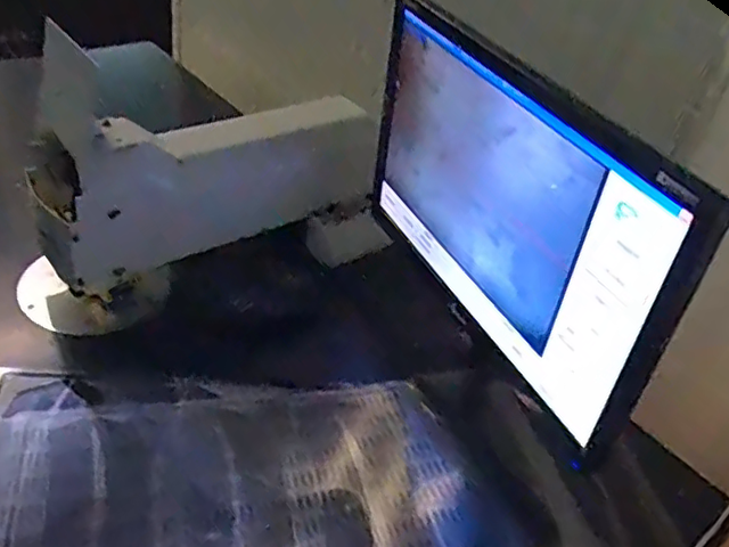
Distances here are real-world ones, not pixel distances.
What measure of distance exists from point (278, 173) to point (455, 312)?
30.2 cm

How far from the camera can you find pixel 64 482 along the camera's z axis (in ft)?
2.072

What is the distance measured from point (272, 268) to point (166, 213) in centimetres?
16.1

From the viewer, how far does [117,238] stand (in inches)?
30.48

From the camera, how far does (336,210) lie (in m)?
0.957

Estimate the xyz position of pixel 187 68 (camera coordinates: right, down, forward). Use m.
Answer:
(-0.382, -0.442, 1.477)

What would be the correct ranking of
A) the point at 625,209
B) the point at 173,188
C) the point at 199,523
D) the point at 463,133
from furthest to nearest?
the point at 173,188 → the point at 463,133 → the point at 199,523 → the point at 625,209

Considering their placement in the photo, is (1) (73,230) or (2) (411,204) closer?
(1) (73,230)

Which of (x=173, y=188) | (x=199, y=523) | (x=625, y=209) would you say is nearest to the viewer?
(x=625, y=209)

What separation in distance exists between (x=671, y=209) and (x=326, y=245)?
0.527 metres

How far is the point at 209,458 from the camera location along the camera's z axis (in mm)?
674

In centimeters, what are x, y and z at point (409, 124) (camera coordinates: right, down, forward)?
(5.2, -17.4, 80.6)

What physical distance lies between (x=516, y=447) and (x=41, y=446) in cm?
46.5

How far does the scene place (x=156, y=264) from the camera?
81.9 cm

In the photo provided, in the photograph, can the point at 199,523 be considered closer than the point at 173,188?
Yes

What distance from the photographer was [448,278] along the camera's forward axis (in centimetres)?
79.4

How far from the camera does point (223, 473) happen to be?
66.1 centimetres

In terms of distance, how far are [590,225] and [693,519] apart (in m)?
0.338

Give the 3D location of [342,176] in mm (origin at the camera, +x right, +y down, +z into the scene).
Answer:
(-31, -135, 954)

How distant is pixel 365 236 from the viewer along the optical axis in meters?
0.973

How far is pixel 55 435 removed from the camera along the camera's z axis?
2.170 feet

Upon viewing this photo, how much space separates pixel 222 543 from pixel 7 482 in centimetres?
20.2
